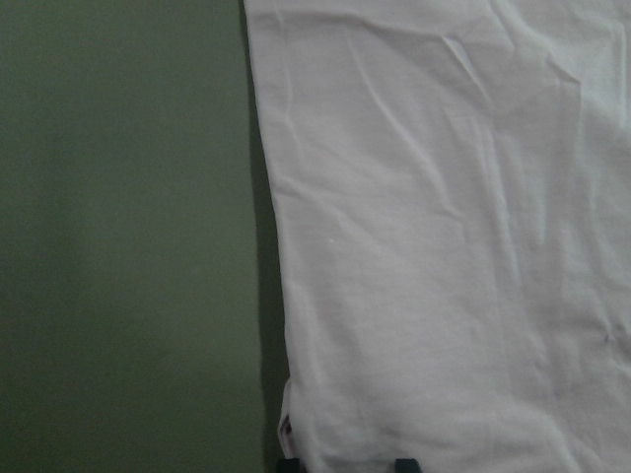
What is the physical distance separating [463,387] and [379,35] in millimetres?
153

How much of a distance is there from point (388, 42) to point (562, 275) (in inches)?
4.91

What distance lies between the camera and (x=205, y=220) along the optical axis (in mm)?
181

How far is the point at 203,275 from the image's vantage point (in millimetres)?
177

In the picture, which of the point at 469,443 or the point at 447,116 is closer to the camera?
the point at 469,443

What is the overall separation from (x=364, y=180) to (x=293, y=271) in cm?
4.8

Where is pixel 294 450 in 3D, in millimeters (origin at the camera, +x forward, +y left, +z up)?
(164, 8, -76)

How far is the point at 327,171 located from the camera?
189mm

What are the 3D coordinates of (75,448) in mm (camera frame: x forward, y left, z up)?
(161, 85, -74)

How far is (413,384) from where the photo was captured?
0.176 m

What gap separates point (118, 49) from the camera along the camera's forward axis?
7.52 inches

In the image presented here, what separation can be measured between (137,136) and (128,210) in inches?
1.21

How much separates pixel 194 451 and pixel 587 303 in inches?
6.56

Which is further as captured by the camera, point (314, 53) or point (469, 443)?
point (314, 53)

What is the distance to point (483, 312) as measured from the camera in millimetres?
185

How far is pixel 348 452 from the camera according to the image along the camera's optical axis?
166mm

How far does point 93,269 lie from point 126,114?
6.4 centimetres

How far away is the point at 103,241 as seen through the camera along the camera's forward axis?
0.175 meters

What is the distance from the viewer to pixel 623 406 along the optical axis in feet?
0.605

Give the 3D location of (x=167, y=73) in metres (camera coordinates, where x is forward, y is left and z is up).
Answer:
(0.191, 0.062, 0.069)
